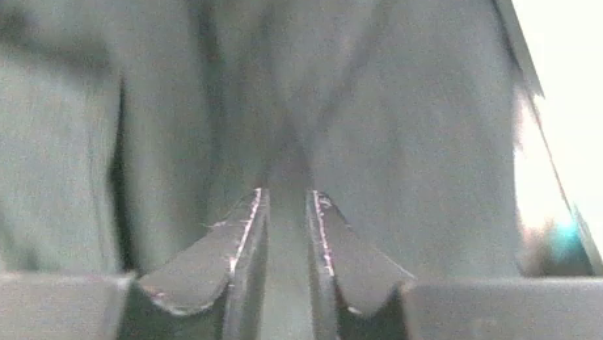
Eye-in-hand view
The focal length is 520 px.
Operator: Euclidean distance, fingertips → the cloth at (142,22) (cm)? Number only.
Robot: 6.9
